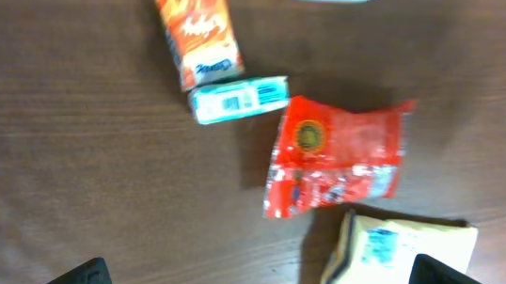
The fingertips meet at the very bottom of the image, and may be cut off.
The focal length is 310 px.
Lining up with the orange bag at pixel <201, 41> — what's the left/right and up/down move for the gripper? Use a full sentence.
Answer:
In the plane at right angles to the fingers, the tool must move to align with the orange bag at pixel <201, 41> by 4.7cm to the left and 5.4cm up.
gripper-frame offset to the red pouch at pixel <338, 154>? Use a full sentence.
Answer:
In the end effector's own frame, reaching the red pouch at pixel <338, 154> takes a move of 7.0cm to the right, 4.3cm down and 18.7cm forward.
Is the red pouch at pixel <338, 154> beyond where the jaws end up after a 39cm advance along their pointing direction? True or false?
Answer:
false
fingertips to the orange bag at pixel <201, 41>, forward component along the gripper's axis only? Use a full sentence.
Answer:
Moving straight along its axis, the tool tip reaches the level of the orange bag at pixel <201, 41> after 18.6cm.
